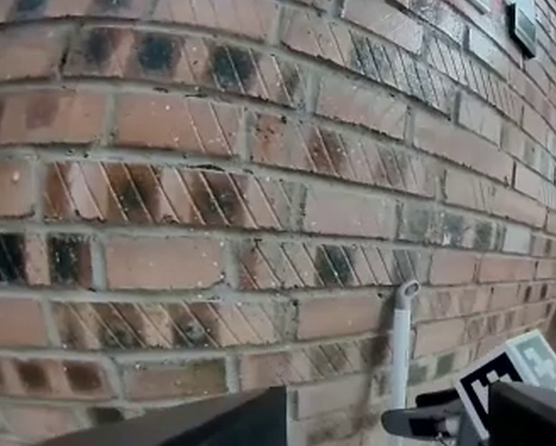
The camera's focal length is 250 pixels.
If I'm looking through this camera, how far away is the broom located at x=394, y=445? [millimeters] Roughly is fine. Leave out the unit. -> 258
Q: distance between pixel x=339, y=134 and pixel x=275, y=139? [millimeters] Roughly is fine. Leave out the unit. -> 67
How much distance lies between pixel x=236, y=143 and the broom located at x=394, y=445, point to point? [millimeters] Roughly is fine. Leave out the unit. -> 426
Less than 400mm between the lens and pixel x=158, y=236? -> yes
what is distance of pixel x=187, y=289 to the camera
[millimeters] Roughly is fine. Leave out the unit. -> 250
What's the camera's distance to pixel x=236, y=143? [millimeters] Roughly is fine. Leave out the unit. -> 247
